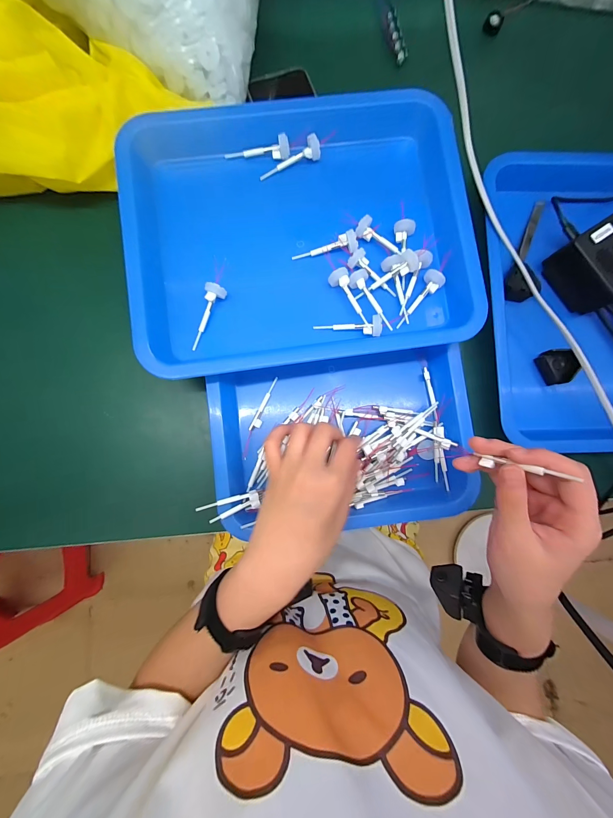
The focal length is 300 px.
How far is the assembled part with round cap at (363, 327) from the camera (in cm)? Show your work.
Opposite edges: (313, 327), (383, 327)
Actual size ~ 6.9 cm
Size in the image = 383 - 313 = 70 px
Depth = focal length * actual size / size in the image = 300 * 6.9 / 70 = 29.6 cm
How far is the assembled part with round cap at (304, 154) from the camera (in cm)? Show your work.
Opposite edges: (262, 181), (316, 134)
Actual size ~ 7.3 cm
Size in the image = sqrt((316 - 262)**2 + (181 - 134)**2) = 72 px
Depth = focal length * actual size / size in the image = 300 * 7.3 / 72 = 30.4 cm
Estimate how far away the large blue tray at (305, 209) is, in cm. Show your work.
Opposite edges: (124, 250), (471, 213)
Actual size ~ 36.2 cm
Size in the image = sqrt((471 - 124)**2 + (250 - 213)**2) = 349 px
Depth = focal length * actual size / size in the image = 300 * 36.2 / 349 = 31.1 cm
